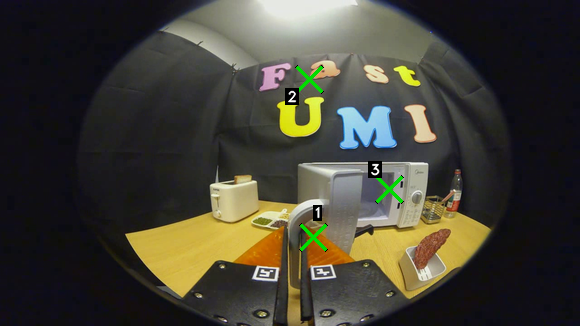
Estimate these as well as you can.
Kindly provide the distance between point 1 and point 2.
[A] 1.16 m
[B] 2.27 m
[A]
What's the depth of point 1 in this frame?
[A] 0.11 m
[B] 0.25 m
[A]
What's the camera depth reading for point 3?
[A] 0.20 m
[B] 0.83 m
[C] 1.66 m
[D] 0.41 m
[D]
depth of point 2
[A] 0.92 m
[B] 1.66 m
[A]
